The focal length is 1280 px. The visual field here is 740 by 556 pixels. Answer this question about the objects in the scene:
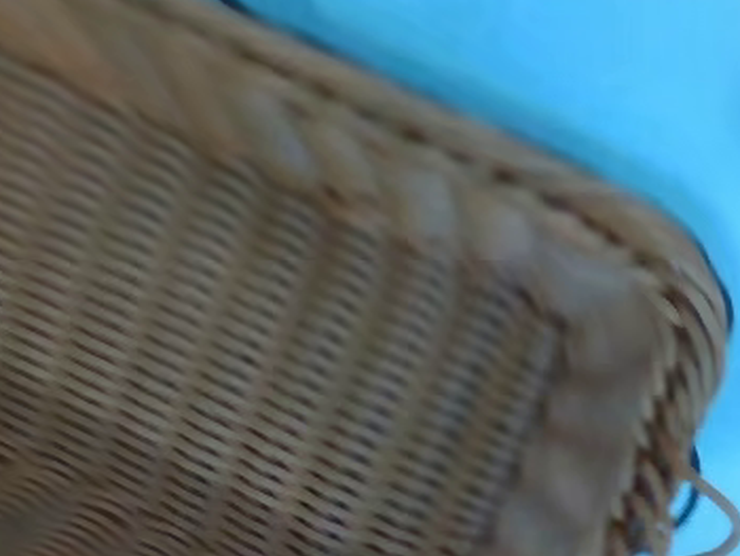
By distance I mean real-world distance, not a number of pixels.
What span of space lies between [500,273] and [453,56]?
2.87 inches

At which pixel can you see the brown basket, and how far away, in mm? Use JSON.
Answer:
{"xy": [187, 364], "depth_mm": 450}

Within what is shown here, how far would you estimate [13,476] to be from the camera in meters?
0.453

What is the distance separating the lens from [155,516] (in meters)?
0.456

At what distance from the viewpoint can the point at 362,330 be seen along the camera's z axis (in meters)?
0.433

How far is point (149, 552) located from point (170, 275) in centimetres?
9.8

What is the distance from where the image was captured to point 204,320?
0.448m

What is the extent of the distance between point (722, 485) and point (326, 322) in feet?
0.450

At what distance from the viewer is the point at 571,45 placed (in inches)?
16.47

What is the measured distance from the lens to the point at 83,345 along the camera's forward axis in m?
0.460

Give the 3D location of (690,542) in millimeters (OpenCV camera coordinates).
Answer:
(103, 85, 421)

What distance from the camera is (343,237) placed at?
432 millimetres

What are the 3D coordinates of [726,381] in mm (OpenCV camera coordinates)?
(111, 33, 414)

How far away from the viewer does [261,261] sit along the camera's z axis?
44.1 cm

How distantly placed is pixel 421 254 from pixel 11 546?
168mm
